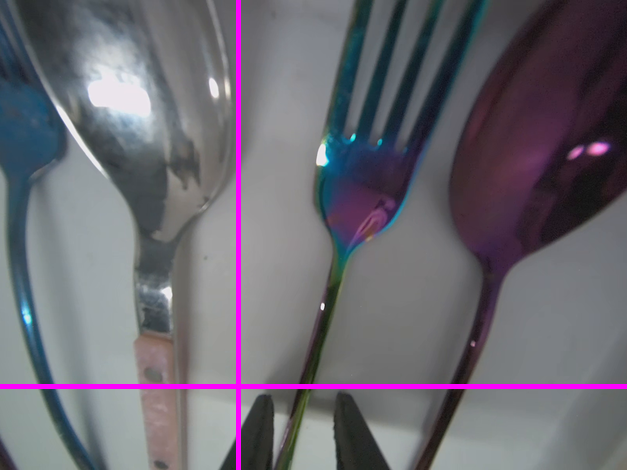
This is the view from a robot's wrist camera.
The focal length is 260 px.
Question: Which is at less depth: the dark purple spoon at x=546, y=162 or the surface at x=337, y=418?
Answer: The dark purple spoon at x=546, y=162

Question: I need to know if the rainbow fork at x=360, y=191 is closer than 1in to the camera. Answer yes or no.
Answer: No

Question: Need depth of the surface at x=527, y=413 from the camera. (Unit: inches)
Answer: 3.4in

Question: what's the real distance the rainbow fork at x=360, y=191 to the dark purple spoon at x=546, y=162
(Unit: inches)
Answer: 1.6in

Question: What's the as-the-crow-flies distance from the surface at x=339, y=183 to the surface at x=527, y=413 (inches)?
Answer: 3.7in

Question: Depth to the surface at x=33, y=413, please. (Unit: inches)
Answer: 3.9in

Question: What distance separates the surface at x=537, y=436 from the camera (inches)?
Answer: 3.5in

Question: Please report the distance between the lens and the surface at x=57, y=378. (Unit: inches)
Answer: 3.6in

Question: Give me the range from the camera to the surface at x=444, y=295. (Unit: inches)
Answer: 2.9in

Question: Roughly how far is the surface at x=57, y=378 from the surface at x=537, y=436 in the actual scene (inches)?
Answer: 6.7in

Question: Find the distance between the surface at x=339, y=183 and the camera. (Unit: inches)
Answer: 2.5in

